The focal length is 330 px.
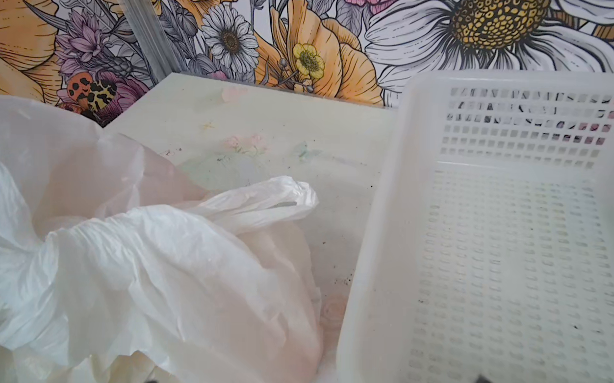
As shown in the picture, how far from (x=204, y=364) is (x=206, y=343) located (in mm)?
15

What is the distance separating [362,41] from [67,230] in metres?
0.459

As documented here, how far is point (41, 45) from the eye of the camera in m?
0.566

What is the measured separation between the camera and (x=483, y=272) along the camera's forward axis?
0.320 m

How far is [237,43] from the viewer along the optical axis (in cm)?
63.9

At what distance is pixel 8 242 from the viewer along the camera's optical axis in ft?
0.581

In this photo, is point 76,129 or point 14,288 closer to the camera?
point 14,288

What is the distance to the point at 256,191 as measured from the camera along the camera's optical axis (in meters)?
0.227

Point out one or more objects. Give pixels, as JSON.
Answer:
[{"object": "white perforated basket", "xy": [568, 82]}]

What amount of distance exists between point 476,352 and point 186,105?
585 mm

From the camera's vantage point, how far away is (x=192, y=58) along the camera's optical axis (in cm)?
72.8

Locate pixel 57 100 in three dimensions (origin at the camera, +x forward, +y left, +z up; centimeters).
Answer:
(60.1, 43.7, 14.9)

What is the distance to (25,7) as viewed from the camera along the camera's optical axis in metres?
0.540

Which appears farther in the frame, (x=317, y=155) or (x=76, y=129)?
(x=317, y=155)

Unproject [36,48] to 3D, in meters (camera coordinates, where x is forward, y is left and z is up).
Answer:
(0.560, 0.437, 0.215)

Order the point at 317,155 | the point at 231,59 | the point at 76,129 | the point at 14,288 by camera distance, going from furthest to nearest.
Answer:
the point at 231,59 > the point at 317,155 > the point at 76,129 > the point at 14,288

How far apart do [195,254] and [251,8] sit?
1.641 ft

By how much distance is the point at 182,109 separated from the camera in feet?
2.055
